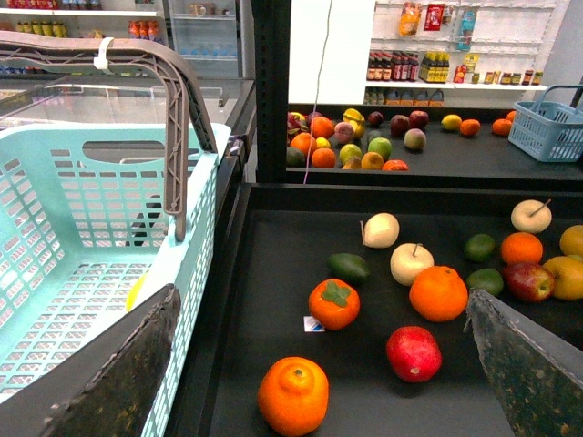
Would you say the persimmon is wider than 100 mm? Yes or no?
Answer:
no
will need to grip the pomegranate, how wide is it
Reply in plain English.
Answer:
Width-wise, the pomegranate comes in at 72 mm.
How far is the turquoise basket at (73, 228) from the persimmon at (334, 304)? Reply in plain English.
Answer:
A straight line from the turquoise basket to the persimmon would be 410 mm long.
